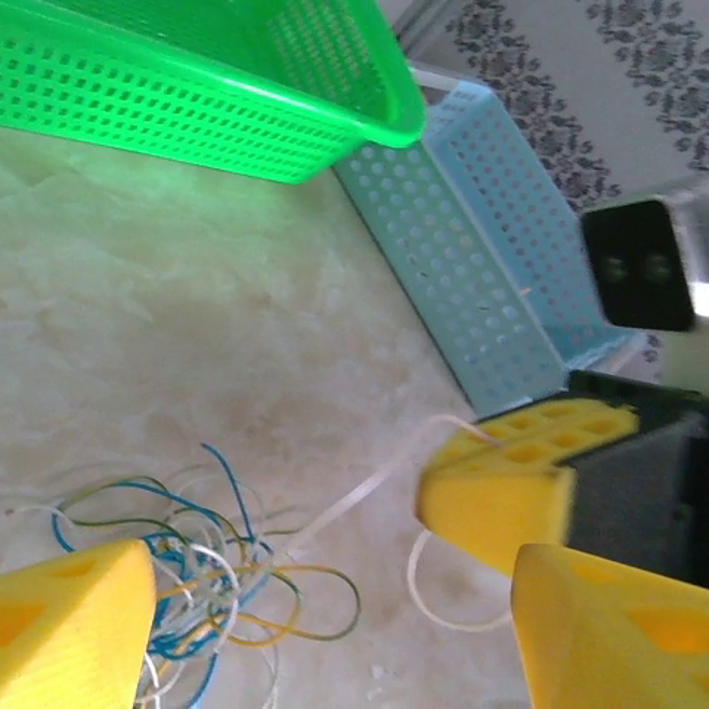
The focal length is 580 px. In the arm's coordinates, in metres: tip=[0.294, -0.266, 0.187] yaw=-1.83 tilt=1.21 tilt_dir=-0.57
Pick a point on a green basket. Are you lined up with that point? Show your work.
Green basket: at (268, 89)
Spot straight below the gripper: (21, 684)
Offset right in the picture ≈ 0.008 m
Offset up in the picture ≈ 0.250 m
Picture right, in the arm's axes = (cos(yaw), sin(yaw)) = (cos(-1.83), sin(-1.83)) = (-0.256, -0.967)
Picture up, in the arm's axes = (-sin(yaw), cos(yaw)) = (0.967, -0.256)
Move = offset right × picture right + offset up × picture up = 0.008 × (-0.256, -0.967) + 0.250 × (0.967, -0.256) = (0.240, -0.072) m
Goal = tip + move = (0.294, -0.266) + (0.240, -0.072) = (0.534, -0.338) m
Length of the move = √(0.240² + (-0.072)²) = 0.251 m
Lined up (within 0.02 m)? 0.251 ≥ 0.02, so no
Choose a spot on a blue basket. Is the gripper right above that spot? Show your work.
Blue basket: at (471, 222)
Spot straight below the gripper: (21, 684)
Offset right in the picture ≈ 0.182 m
Offset up in the picture ≈ 0.291 m
Picture right, in the arm's axes = (cos(yaw), sin(yaw)) = (cos(-1.83), sin(-1.83)) = (-0.256, -0.967)
Picture up, in the arm's axes = (-sin(yaw), cos(yaw)) = (0.967, -0.256)
Move = offset right × picture right + offset up × picture up = 0.182 × (-0.256, -0.967) + 0.291 × (0.967, -0.256) = (0.235, -0.250) m
Goal = tip + move = (0.294, -0.266) + (0.235, -0.250) = (0.529, -0.516) m
Length of the move = √(0.235² + (-0.250)²) = 0.343 m
Lined up (within 0.02 m)? 0.343 ≥ 0.02, so no
